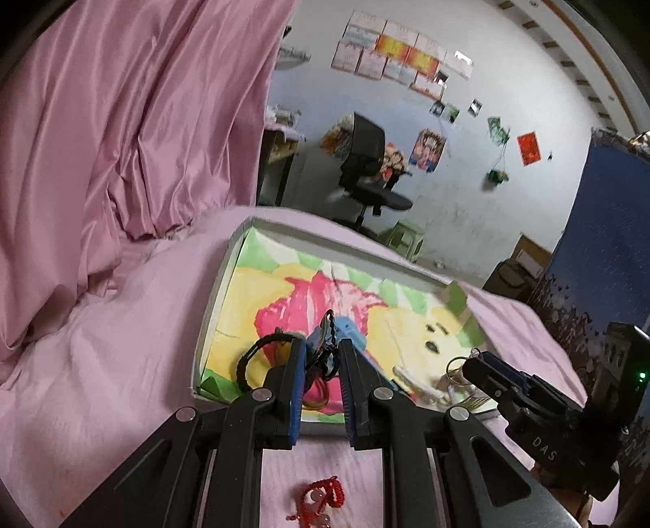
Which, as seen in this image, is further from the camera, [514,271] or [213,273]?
[514,271]

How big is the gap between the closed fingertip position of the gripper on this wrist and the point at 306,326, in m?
0.101

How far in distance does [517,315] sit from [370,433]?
687mm

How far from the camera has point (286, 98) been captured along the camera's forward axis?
1564 millimetres

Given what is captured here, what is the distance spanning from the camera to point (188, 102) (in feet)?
1.754

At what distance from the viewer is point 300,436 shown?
0.459 feet

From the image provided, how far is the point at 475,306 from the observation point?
46.9 cm

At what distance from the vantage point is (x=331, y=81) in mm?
1488

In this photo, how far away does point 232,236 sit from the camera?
0.244 meters

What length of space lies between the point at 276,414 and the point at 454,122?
2.381 m

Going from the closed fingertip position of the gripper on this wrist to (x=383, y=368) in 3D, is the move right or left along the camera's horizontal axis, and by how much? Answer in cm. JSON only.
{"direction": "right", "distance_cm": 5.9}

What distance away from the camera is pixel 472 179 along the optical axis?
1843 mm

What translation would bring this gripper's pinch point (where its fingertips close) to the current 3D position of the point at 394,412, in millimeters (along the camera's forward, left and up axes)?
(-66, -22, -4)

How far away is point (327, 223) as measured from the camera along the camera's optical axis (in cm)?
50.6

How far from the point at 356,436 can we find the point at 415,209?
2.248 metres

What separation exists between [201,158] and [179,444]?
82.4 cm

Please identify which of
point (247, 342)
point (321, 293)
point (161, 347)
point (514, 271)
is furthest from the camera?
point (514, 271)

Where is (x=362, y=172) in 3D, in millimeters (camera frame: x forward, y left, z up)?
(1539, -282, 738)

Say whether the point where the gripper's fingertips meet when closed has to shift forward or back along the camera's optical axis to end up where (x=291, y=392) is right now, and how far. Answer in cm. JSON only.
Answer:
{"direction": "back", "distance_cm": 5.5}

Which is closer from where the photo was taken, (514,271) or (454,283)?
(454,283)

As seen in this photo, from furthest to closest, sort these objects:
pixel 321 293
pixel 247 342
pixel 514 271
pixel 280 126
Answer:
1. pixel 514 271
2. pixel 280 126
3. pixel 321 293
4. pixel 247 342

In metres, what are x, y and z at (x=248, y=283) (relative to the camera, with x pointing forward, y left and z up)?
(0.245, 0.073, -0.001)

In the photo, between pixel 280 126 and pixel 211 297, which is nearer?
pixel 211 297

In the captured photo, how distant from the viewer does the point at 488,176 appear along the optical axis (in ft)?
5.930

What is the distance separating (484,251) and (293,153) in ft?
6.869

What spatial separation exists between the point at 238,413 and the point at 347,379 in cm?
4.1

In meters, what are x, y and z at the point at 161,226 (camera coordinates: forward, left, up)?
(0.480, 0.364, 0.130)
